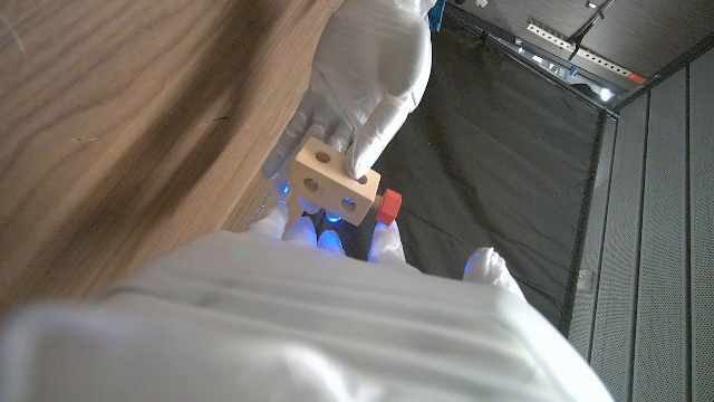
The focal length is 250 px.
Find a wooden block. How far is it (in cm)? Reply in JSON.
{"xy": [320, 182], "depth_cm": 18.7}
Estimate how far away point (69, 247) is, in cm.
17.6
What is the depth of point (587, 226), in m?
0.816
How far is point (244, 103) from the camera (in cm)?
28.4
